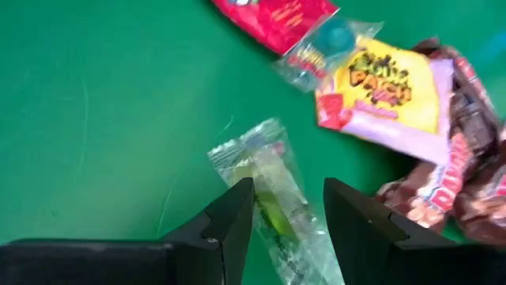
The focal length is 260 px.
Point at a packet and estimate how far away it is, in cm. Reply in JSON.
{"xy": [383, 96], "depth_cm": 14.9}
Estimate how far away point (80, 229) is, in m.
0.092
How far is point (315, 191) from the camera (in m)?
0.132
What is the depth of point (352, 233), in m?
0.076
